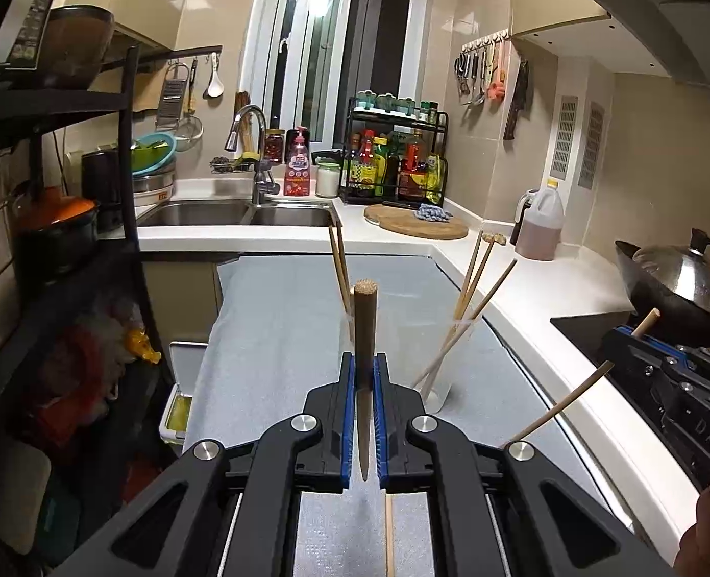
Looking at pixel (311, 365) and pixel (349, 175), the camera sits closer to pixel (311, 365).
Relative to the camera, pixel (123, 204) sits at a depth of 0.594 m.
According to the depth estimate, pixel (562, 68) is 0.682 m from the camera.
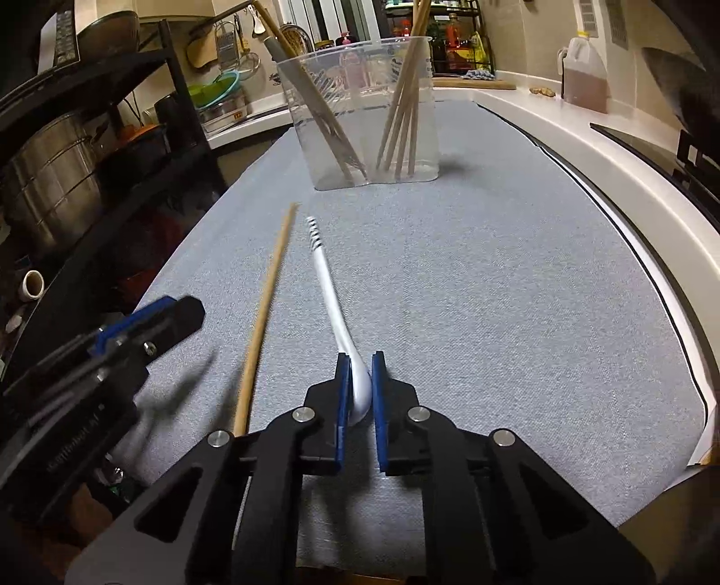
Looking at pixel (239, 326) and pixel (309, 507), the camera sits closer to pixel (309, 507).
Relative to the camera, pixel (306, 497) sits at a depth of 0.092 m.
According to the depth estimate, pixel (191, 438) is 0.116 m from the camera.
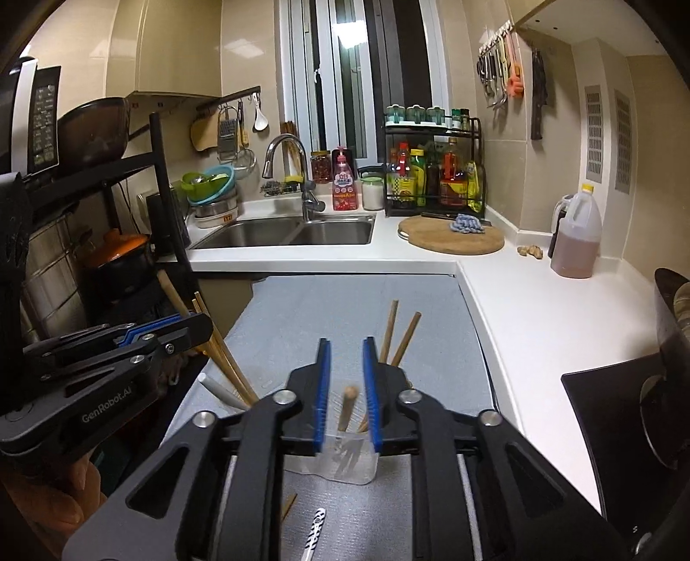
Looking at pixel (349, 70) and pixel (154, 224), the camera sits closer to pixel (154, 224).
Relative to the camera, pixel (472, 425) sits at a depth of 0.071 m.
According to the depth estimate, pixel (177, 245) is 0.694 m from the camera.
